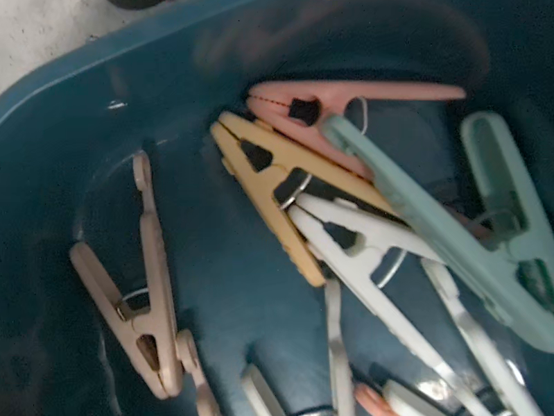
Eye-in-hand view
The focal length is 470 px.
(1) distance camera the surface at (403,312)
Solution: around 0.167 m
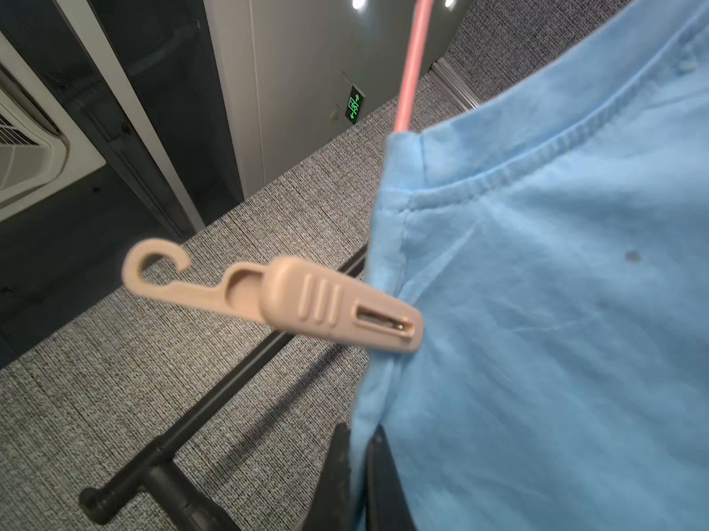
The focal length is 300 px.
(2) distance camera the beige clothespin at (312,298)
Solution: around 0.076 m
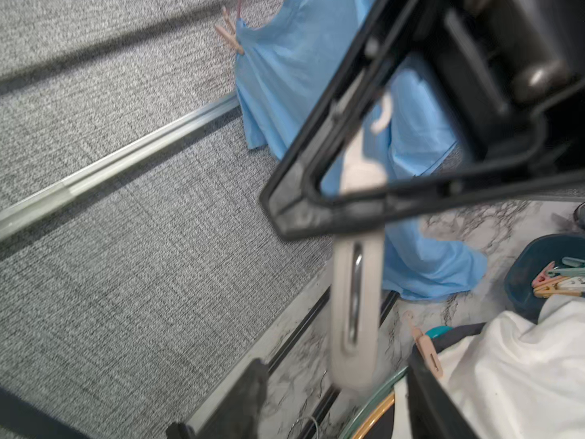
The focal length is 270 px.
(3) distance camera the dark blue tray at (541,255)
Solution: around 0.402 m
